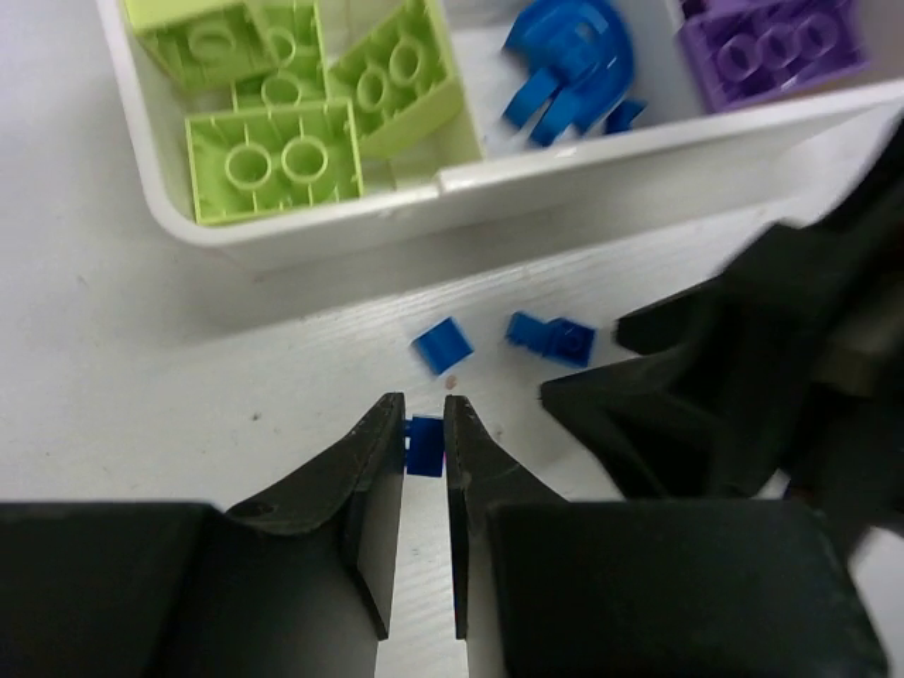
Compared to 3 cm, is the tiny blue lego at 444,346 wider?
no
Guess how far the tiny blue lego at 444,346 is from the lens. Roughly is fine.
around 20 cm
